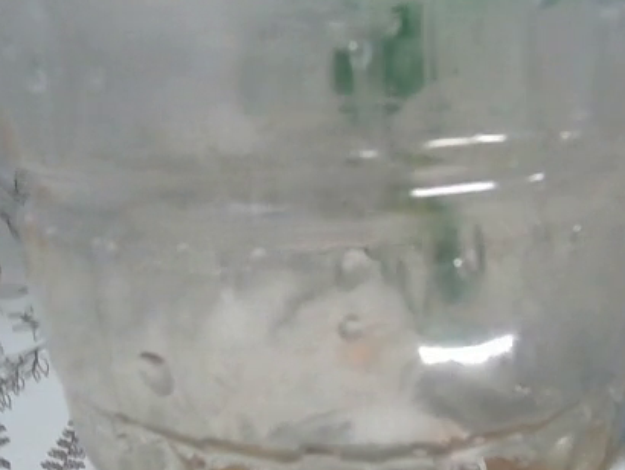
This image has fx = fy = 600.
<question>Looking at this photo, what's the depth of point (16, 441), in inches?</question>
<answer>~6.2 inches</answer>
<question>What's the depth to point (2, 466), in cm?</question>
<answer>~15.7 centimetres</answer>
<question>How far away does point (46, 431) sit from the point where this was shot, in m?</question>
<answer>~0.160 metres</answer>
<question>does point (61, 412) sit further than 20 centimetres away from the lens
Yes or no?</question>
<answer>no</answer>
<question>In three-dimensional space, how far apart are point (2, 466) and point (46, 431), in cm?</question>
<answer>~1.3 centimetres</answer>
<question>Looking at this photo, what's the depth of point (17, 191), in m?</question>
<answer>~0.161 metres</answer>
